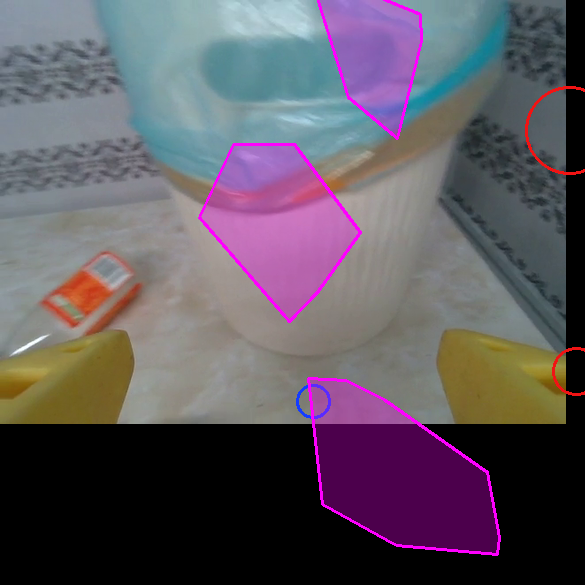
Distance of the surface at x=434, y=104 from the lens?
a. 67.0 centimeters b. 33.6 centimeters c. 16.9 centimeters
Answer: c
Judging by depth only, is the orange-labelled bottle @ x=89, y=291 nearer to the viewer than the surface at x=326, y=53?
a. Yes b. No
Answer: b
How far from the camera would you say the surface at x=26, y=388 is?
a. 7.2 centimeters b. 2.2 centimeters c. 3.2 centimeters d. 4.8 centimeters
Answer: a
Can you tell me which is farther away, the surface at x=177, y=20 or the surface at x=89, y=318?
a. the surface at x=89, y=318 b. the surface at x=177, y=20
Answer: a
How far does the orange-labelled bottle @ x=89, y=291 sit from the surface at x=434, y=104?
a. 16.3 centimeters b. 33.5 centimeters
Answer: b
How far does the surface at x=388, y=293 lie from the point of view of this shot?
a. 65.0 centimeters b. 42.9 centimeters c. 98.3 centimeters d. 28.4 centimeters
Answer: d
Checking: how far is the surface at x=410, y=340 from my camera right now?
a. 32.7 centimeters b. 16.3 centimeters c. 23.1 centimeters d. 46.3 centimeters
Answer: a
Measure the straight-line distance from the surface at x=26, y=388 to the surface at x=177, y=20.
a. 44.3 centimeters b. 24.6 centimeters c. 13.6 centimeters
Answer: c
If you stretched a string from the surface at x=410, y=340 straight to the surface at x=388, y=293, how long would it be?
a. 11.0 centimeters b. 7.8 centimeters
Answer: b
